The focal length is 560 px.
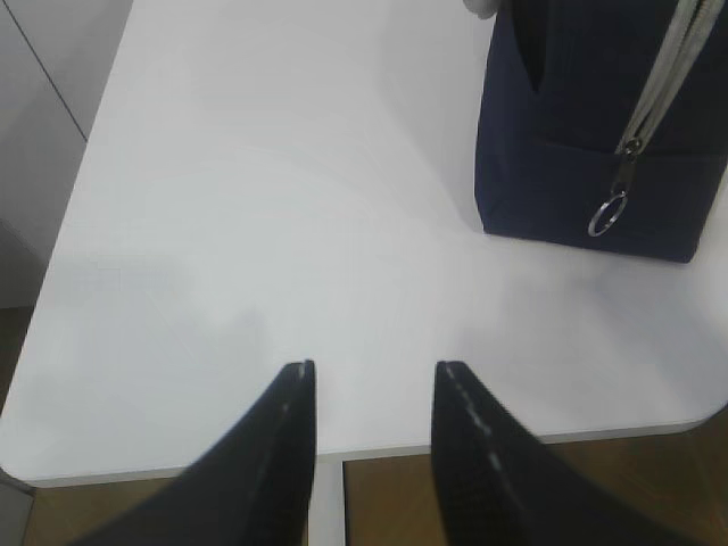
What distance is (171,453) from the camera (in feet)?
1.103

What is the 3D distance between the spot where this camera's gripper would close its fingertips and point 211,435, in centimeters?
25.2

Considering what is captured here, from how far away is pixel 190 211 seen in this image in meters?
0.449

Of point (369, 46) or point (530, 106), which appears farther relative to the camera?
point (369, 46)

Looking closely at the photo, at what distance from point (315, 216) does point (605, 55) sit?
230 millimetres

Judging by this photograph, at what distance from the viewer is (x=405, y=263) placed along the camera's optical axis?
1.331ft

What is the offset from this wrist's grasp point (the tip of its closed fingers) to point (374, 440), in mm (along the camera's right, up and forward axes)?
(4, -79, 213)

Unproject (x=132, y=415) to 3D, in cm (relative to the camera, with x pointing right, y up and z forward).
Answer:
(-14.4, -10.0, 35.1)

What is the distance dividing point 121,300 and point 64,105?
25.32 inches

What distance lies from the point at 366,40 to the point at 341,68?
0.050m

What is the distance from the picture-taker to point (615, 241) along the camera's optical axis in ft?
1.277

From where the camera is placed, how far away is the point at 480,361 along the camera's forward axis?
1.176 feet

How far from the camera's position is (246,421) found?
0.090 m

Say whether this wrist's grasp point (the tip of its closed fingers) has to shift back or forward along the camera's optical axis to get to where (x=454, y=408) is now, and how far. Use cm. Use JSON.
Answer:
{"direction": "back", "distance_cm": 2.4}

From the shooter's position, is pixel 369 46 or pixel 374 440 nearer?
pixel 374 440

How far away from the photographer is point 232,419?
346mm

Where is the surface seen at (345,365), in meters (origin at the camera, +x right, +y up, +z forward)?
(-0.012, -0.072, 0.362)

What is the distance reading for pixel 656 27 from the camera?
0.898ft

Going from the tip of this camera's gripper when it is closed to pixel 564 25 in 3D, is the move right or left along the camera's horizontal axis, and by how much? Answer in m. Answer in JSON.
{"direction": "right", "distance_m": 0.100}

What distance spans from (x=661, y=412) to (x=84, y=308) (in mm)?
384

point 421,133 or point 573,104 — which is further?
point 421,133

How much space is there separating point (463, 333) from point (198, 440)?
7.03 inches

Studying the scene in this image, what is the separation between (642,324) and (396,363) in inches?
6.32

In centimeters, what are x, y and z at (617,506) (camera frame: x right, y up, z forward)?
(3.1, -3.1, 6.9)

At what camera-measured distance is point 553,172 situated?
1.157 feet
